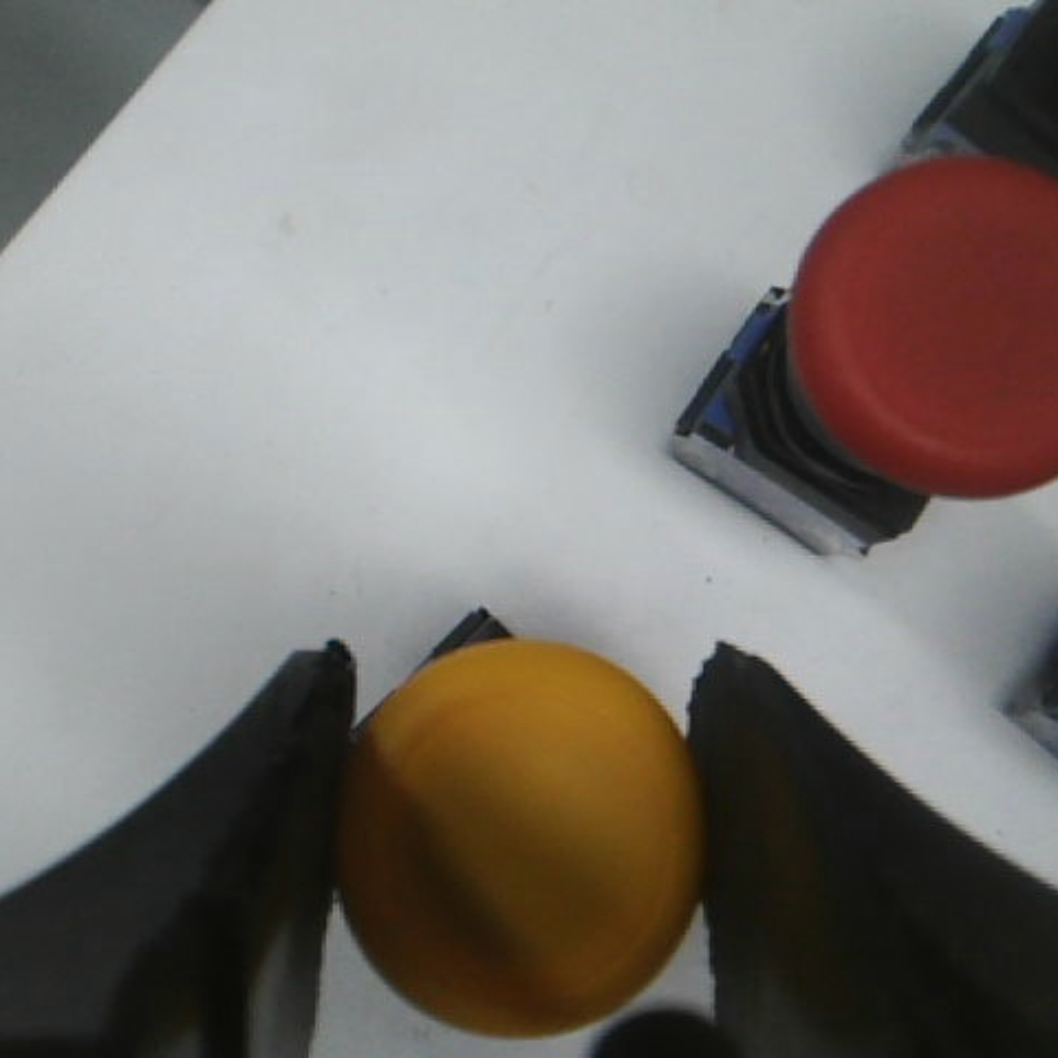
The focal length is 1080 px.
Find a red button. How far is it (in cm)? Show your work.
Pixel: (968, 325)
Endpoints: (889, 175), (1043, 482)
Size in the image = √((1043 − 889)² + (482 − 175)²) = 343 px
Real size ≈ 3.8 cm
Distance = focal length × real size / size in the image = 1080 × 3.8 / 343 = 12.0 cm
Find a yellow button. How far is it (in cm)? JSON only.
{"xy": [521, 816], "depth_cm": 9.9}
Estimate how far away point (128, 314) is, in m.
0.19
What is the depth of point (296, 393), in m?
0.19
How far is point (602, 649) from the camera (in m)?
0.19
